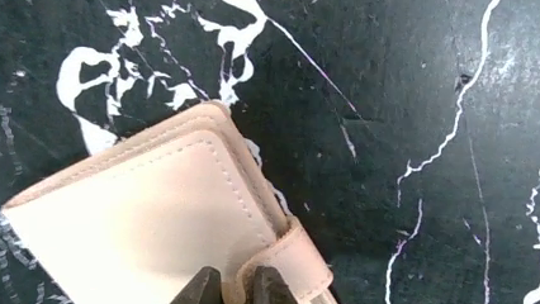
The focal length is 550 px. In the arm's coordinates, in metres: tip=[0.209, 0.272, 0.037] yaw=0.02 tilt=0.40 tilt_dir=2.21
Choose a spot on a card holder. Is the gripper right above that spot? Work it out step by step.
Card holder: at (160, 209)
Where the gripper would land: (240, 266)
Error right in the image ≈ -0.024 m
Error up in the image ≈ 0.013 m
Image right, in the arm's axes = (cos(yaw), sin(yaw)) = (cos(0.02), sin(0.02)) = (1.000, 0.020)
Image up, in the arm's axes = (-sin(yaw), cos(yaw)) = (-0.020, 1.000)
Move = error right × image right + error up × image up = -0.024 × (1.000, 0.020) + 0.013 × (-0.020, 1.000) = (-0.024, 0.013) m
New position = tip + move = (0.209, 0.272) + (-0.024, 0.013) = (0.185, 0.285) m
Distance to move = √((-0.024)² + 0.013²) = 0.027 m
Lined up (within 0.02 m)? 0.027 ≥ 0.02, so no
